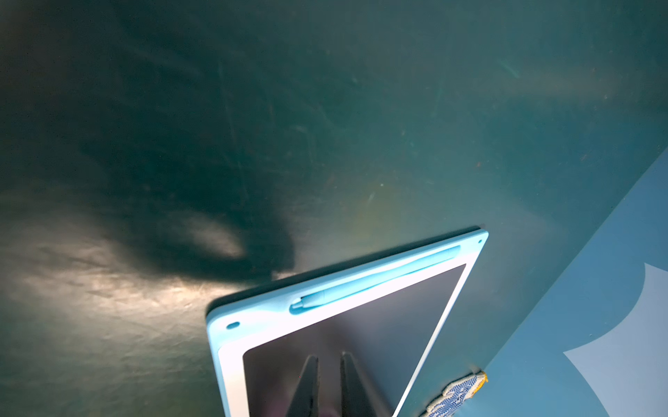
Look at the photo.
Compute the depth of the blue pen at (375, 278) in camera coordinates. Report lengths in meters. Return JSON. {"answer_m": 0.128}
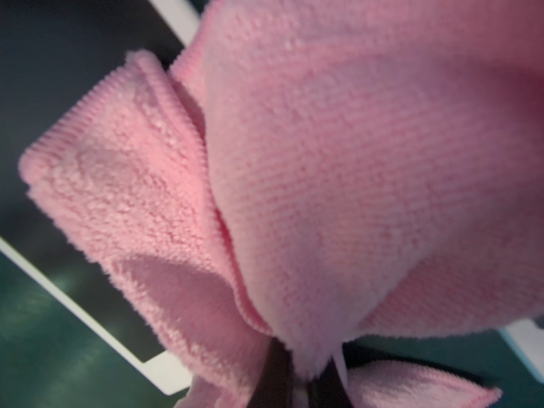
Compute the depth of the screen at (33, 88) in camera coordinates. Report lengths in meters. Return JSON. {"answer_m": 0.087}
